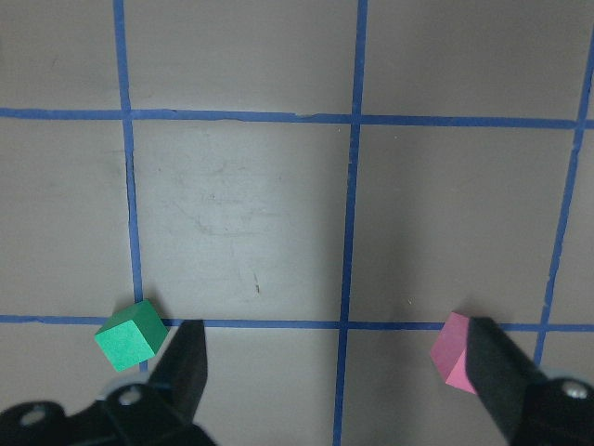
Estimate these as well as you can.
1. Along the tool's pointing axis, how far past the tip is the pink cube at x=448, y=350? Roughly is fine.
0.31 m
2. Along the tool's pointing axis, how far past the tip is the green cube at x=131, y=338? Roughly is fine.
0.27 m
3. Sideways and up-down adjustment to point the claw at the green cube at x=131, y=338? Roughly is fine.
0.20 m left, 0.14 m down
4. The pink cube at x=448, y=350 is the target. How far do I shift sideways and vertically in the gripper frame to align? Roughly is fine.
0.14 m right, 0.17 m down
